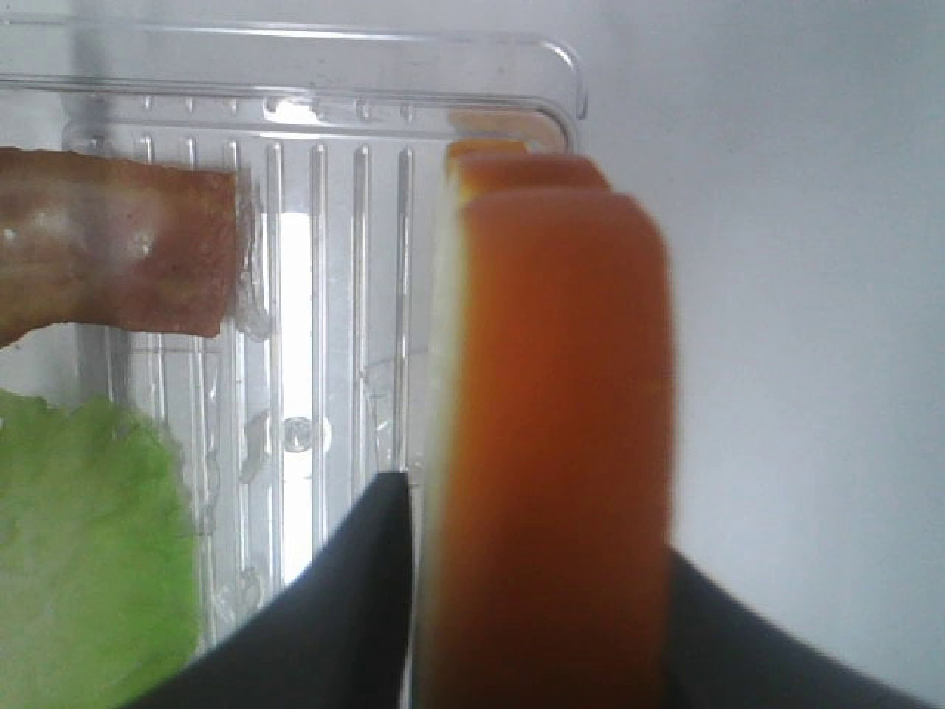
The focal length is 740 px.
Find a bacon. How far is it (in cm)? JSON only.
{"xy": [126, 244], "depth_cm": 19.0}
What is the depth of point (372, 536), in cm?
9.4
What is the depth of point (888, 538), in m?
0.20
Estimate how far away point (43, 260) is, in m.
0.18
